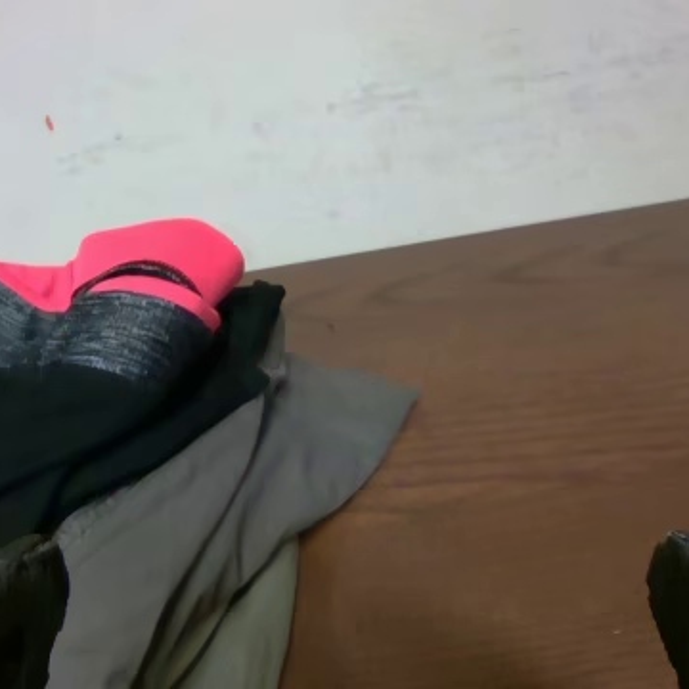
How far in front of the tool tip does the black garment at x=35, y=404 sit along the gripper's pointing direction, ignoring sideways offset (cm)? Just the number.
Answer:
12.5
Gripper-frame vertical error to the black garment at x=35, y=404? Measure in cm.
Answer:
down 4.9
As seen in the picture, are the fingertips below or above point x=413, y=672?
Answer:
above
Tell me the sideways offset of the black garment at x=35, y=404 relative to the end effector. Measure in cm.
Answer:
left 12.0
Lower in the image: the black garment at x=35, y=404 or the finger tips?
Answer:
the finger tips
